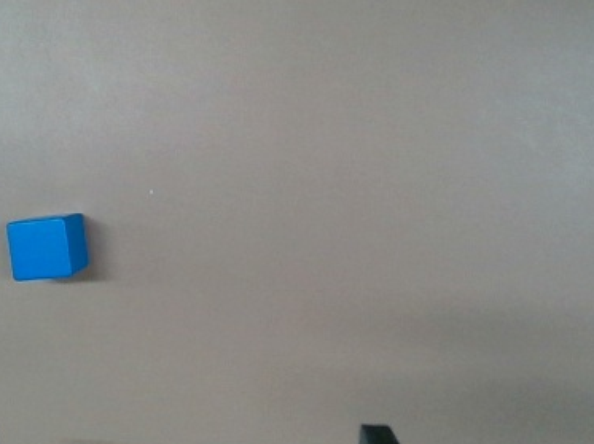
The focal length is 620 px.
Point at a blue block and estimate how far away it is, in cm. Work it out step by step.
Location: (46, 247)
Edges: (10, 253), (87, 243)
Size in the image = √((87 - 10)² + (253 - 243)²) = 78 px
True size ≈ 6.6 cm
Depth = focal length · true size / size in the image = 620 · 6.6 / 78 = 52.5 cm
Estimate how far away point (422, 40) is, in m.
0.52
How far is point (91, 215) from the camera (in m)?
0.55
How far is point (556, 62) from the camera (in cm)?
51.3
